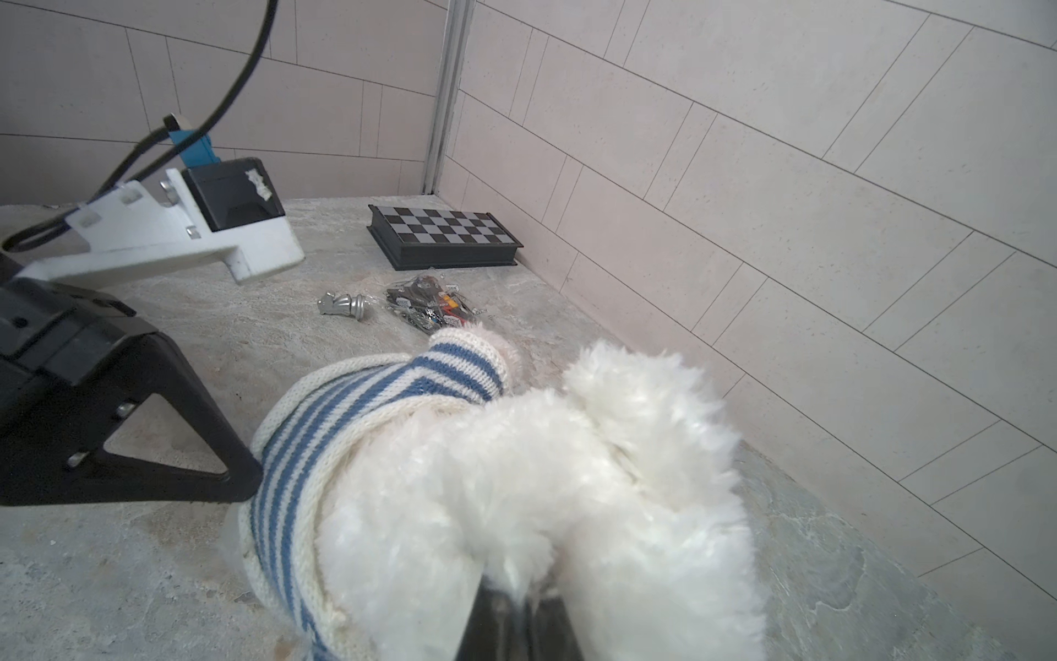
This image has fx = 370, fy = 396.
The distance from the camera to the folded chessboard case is 62 cm.
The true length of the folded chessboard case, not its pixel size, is 26 cm.
